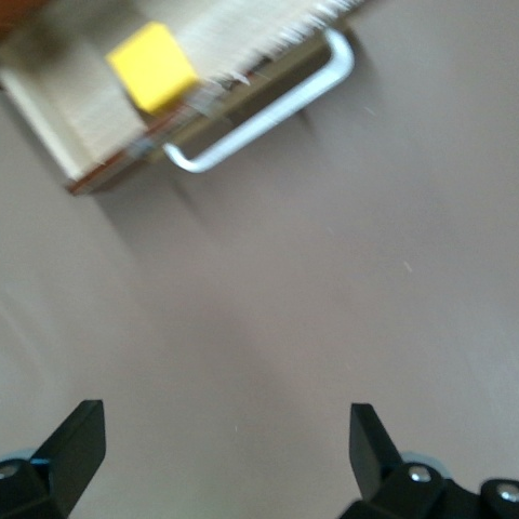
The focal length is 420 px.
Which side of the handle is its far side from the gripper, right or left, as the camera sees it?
right
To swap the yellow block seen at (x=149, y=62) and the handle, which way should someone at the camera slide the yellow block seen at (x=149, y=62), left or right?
right
